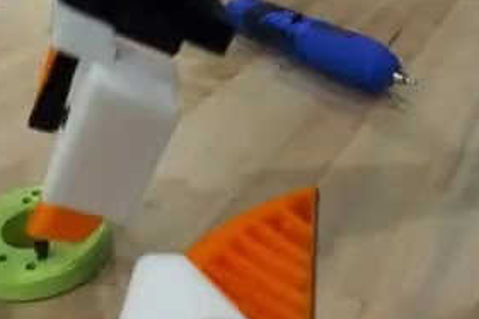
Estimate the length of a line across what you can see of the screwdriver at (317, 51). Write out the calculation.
True size ≈ 4.4 cm
Endpoints: (311, 68), (328, 24)
Size in pixels = √((328 - 311)² + (68 - 24)²) = 47 px
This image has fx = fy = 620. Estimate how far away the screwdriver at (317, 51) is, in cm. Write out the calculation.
Distance = focal length × true size / size in pixels = 620 × 4.4 / 47 = 58.0 cm
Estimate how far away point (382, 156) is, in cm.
50.3
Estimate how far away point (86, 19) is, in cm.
24.1
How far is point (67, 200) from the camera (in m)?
0.266
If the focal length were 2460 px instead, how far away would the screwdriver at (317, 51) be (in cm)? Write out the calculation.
Distance = focal length × true size / size in pixels = 2460 × 4.4 / 47 = 230.3 cm
